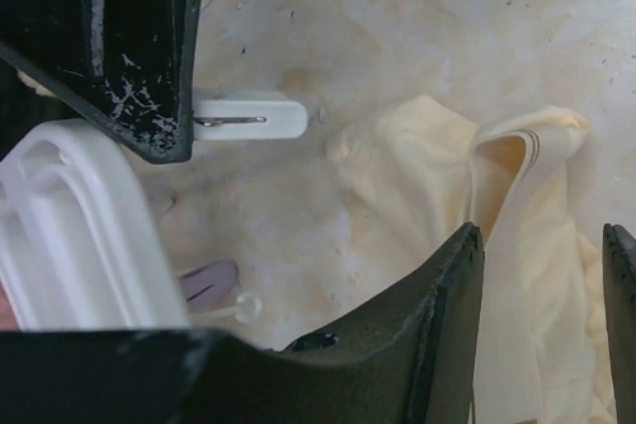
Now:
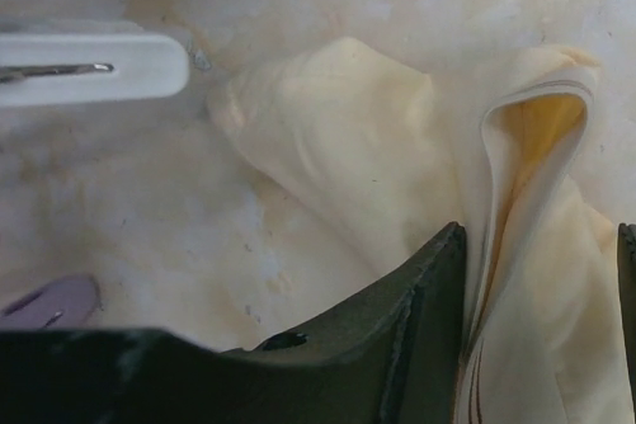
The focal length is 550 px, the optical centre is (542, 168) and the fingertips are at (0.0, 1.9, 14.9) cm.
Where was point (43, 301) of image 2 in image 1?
[203, 275]
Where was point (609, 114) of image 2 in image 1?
[602, 171]
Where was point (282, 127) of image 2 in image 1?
[371, 162]
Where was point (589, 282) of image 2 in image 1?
[570, 287]
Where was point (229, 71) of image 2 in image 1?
[339, 125]
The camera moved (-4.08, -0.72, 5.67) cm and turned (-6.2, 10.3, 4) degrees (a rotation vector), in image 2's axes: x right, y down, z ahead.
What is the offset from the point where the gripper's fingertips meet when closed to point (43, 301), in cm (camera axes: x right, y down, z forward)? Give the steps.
Same point in image 1: (203, 275)
Lens distortion: small
Without the rotation = (203, 275) rotated by (6.2, -10.3, -4) degrees = (64, 255)
Disparity in y = 255 − 301 = -46 px
Pixels from centre = 255 − 168 = 87 px
Depth = (focal length × move down − pixels from centre × move ahead) / disparity = (550 × (-0.72) − 87 × 5.67) / (-46) = (-396 − 493.29) / (-46) = -889.29 / (-46) = 19.3 cm
Right of the camera ≈ -17.7 cm
Down from the camera ≈ 4.7 cm
From the fingertips = (right, down, depth) − fingertips = (-17.7, 4.7, 19.3) − (0.0, 1.9, 14.9) = (-17.7, 2.8, 4.4) cm
Would the fingertips close on that exact spot? no
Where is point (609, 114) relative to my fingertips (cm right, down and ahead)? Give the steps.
Same point in image 1: (602, 171)
Lens distortion: small
Without the rotation = (602, 171) rotated by (6.2, -10.3, -4) degrees = (501, 111)
Disparity in x = 501 − 609 = -108 px
Pixels from centre = 501 − 542 = -41 px
Depth = (focal length × move right − pixels from centre × move ahead) / disparity = (550 × (-4.08) − (-41) × 5.67) / (-108) = (-2244 − (-232.47)) / (-108) = -2011.53 / (-108) = 18.6 cm
Right of the camera = (x − centre x) × depth / focal length = (609 − 542) × 18.6 / 550 = 2.3 cm
Down from the camera = (y − centre y) × depth / focal length = (114 − 168) × 18.6 / 550 = -1.8 cm
From the fingertips = (right, down, depth) − fingertips = (2.3, -1.8, 18.6) − (0.0, 1.9, 14.9) = (2.3, -3.7, 3.7) cm
Would the fingertips close on that exact spot? no
